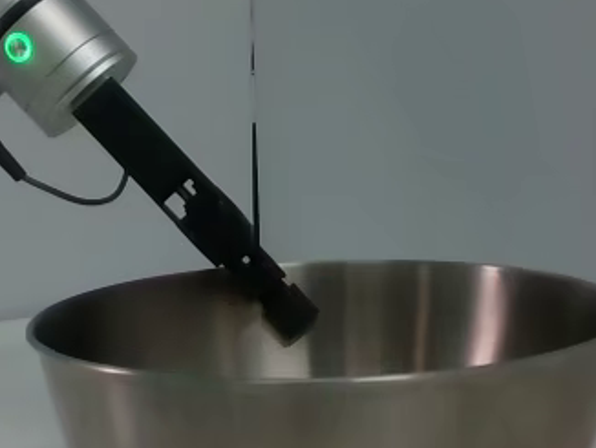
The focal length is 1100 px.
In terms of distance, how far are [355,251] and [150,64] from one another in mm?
233

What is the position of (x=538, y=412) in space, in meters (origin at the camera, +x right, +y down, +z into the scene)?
(0.072, 0.057, 0.338)

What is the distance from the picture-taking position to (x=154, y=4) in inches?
36.33

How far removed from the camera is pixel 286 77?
3.114ft

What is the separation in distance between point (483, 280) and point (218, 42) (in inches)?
20.86

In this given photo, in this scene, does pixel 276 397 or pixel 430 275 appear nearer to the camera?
pixel 276 397

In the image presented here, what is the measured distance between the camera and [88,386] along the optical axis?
1.134 feet

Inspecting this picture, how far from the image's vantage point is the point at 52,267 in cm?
89.4

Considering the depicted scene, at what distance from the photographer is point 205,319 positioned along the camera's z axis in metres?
0.504

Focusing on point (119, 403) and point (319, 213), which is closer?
point (119, 403)

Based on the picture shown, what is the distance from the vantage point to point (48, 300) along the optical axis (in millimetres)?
894

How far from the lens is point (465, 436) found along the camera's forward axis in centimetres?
32.7

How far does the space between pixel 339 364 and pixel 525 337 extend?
0.093 m

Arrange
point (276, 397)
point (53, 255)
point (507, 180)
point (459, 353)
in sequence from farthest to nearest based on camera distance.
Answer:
point (53, 255) > point (507, 180) > point (459, 353) > point (276, 397)

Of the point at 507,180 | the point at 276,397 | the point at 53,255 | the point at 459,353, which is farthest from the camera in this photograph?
the point at 53,255

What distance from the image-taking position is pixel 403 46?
2.716ft

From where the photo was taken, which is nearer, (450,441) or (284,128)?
(450,441)

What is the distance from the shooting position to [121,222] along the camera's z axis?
927mm

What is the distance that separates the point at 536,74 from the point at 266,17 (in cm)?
31.1

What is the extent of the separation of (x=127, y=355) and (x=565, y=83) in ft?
1.212

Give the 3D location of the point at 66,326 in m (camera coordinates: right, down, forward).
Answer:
(-0.092, 0.041, 0.437)

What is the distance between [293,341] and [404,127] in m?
0.369

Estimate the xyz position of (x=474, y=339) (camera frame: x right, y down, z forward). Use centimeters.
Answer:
(7.7, 5.0, 48.8)
